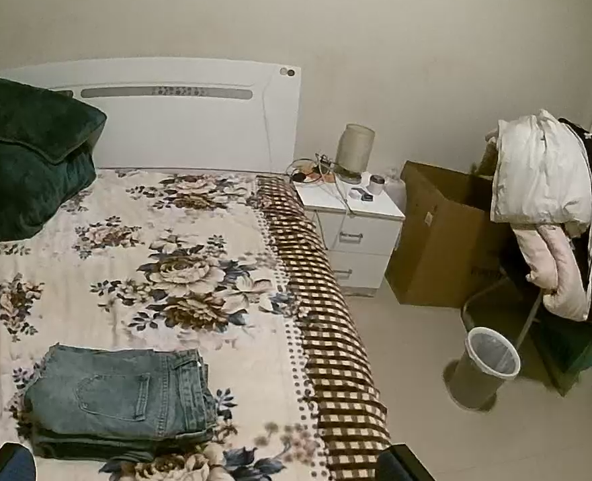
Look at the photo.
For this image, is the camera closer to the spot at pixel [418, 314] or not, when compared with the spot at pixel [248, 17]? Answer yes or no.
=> No.
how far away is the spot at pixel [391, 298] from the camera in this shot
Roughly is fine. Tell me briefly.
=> From the viewpoint of this photo, the spot at pixel [391, 298] is 2.0m away.
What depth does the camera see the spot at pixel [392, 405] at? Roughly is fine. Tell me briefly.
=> The distance from the camera to the spot at pixel [392, 405] is 1.4m.
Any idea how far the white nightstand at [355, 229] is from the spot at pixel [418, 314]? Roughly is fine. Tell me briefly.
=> The white nightstand at [355, 229] and the spot at pixel [418, 314] are 0.6m apart.
